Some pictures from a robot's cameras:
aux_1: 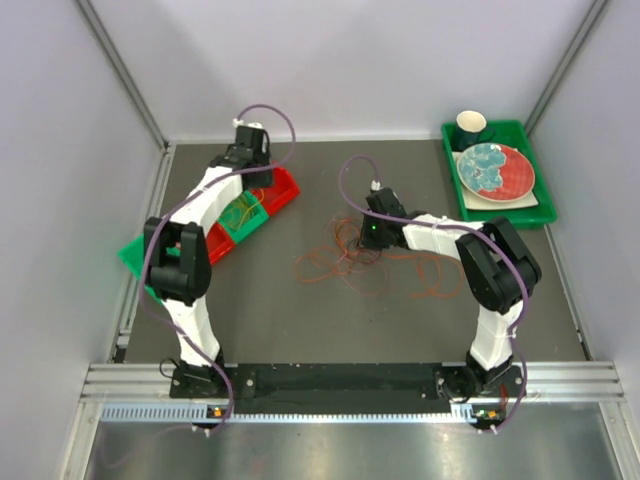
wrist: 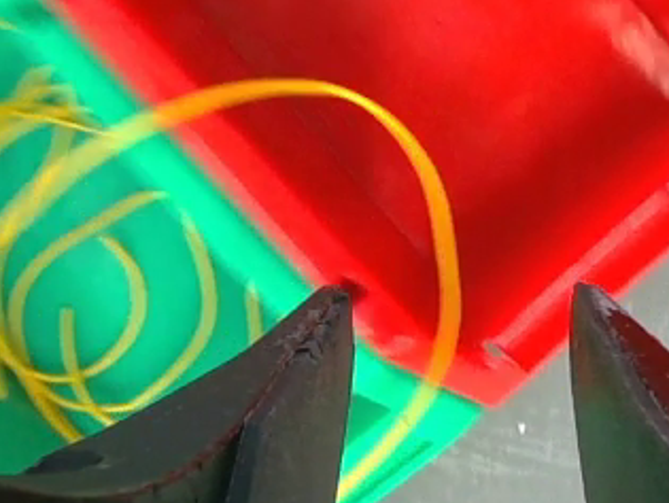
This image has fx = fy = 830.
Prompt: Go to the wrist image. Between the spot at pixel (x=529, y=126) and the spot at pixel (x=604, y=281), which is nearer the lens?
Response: spot at pixel (x=604, y=281)

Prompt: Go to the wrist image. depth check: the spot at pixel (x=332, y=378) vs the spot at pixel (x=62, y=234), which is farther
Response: spot at pixel (x=62, y=234)

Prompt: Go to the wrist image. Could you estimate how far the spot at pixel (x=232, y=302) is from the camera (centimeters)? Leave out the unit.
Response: 26.6

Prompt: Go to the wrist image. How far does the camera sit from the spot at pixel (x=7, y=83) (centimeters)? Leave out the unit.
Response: 25.7

